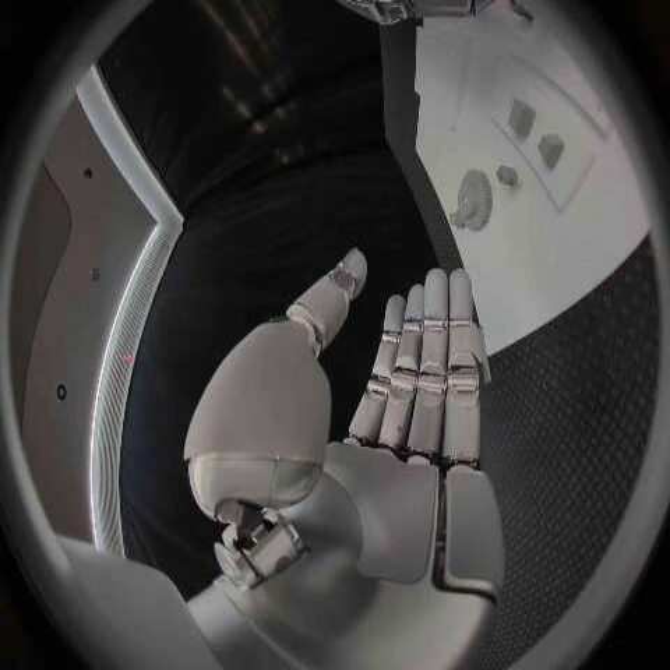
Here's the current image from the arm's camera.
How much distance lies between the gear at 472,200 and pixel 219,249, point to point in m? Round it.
1.32 m

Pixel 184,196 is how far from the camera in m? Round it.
1.33 m

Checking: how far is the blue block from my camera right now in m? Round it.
The camera can't see the blue block from here.

